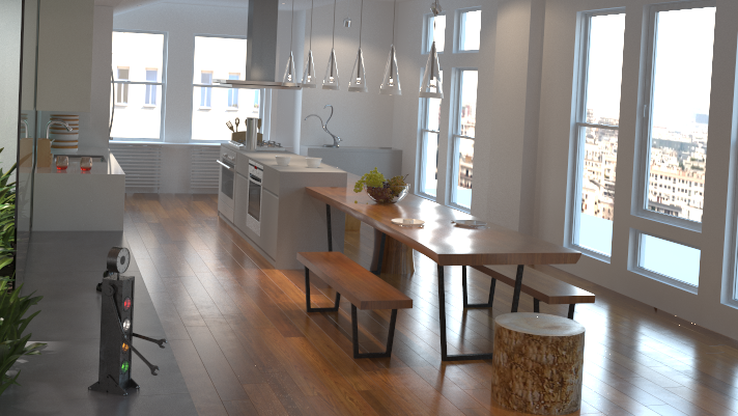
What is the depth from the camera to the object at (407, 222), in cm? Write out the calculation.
Edge pixels: (390, 221), (424, 223)
Physical size across the view ~ 21.7 cm
Apparent size = sqrt((424 - 390)**2 + (223 - 221)**2) = 34 px
Focal length ~ 920 px
Depth = focal length * physical size / apparent size = 920 * 21.7 / 34 = 587.2 cm
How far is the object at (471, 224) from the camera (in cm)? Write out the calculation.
Edge pixels: (453, 222), (486, 224)
Physical size across the view ~ 22.0 cm
Apparent size = sqrt((486 - 453)**2 + (224 - 222)**2) = 33 px
Depth = focal length * physical size / apparent size = 920 * 22.0 / 33 = 613.3 cm
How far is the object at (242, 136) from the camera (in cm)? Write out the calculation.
Edge pixels: (230, 138), (262, 136)
Physical size across the view ~ 36.3 cm
Apparent size = sqrt((262 - 230)**2 + (138 - 136)**2) = 32 px
Depth = focal length * physical size / apparent size = 920 * 36.3 / 32 = 1043.6 cm
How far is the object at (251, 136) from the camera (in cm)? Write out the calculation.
Edge pixels: (252, 117), (251, 151)
Physical size across the view ~ 35.0 cm
Apparent size = sqrt((252 - 251)**2 + (151 - 117)**2) = 34 px
Depth = focal length * physical size / apparent size = 920 * 35.0 / 34 = 947.1 cm
